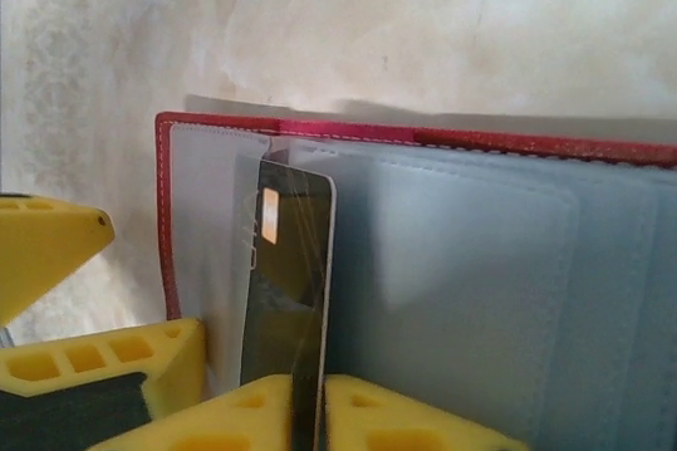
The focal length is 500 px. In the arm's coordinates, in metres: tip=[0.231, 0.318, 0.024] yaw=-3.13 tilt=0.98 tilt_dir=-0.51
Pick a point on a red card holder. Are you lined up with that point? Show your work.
Red card holder: at (662, 156)
Where the gripper would land if lowered vertically: (313, 398)
Error right in the image: about 0.053 m
Error up in the image: about 0.043 m
Image right, in the arm's axes = (cos(yaw), sin(yaw)) = (cos(-3.13), sin(-3.13)) = (-1.000, -0.012)
Image up, in the arm's axes = (-sin(yaw), cos(yaw)) = (0.012, -1.000)
Move = error right * image right + error up * image up = 0.053 * (-1.000, -0.012) + 0.043 * (0.012, -1.000) = (-0.052, -0.044) m
Target = tip + move = (0.231, 0.318) + (-0.052, -0.044) = (0.179, 0.274) m
Length of the move = sqrt((-0.052)^2 + (-0.044)^2) = 0.068 m
Lined up (within 0.02 m)? 0.068 >= 0.02, so no
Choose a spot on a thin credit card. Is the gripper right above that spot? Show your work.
Thin credit card: at (290, 266)
Where the gripper would land if lowered vertically: (313, 398)
Error right in the image: about -0.009 m
Error up in the image: about 0.024 m
Image right, in the arm's axes = (cos(yaw), sin(yaw)) = (cos(-3.13), sin(-3.13)) = (-1.000, -0.012)
Image up, in the arm's axes = (-sin(yaw), cos(yaw)) = (0.012, -1.000)
Move = error right * image right + error up * image up = -0.009 * (-1.000, -0.012) + 0.024 * (0.012, -1.000) = (0.009, -0.024) m
Target = tip + move = (0.231, 0.318) + (0.009, -0.024) = (0.240, 0.294) m
Length of the move = sqrt(0.009^2 + (-0.024)^2) = 0.026 m
Lined up (within 0.02 m)? 0.026 >= 0.02, so no
